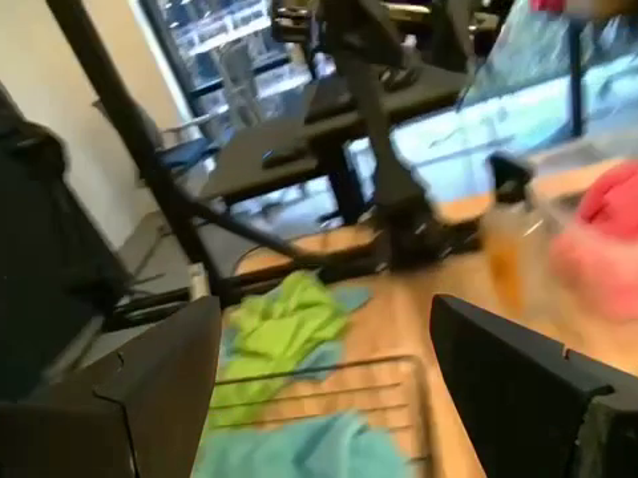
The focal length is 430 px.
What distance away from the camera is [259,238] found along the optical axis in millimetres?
754

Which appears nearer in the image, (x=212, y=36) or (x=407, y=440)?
(x=407, y=440)

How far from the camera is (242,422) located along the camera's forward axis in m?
0.570

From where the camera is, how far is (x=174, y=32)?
3426 millimetres

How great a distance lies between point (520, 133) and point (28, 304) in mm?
3139

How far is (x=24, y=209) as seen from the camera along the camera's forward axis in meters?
2.246

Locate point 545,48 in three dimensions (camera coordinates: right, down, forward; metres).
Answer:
(1.628, -1.377, 3.192)

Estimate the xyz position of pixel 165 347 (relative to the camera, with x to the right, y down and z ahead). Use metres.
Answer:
(-0.027, 0.019, 0.073)

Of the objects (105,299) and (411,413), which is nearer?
(411,413)

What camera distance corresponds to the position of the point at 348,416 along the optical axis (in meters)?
0.443

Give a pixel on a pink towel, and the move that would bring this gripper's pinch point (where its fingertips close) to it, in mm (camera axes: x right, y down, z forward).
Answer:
(636, 211), offset (363, -50, 410)

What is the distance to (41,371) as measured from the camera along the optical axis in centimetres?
224.9

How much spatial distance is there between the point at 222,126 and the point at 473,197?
284.4 cm

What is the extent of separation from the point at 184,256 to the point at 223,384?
0.869 feet

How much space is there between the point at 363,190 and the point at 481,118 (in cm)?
249.8

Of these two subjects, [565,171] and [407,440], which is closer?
[407,440]

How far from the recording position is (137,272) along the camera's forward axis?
3092 millimetres

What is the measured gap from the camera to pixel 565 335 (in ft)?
1.791
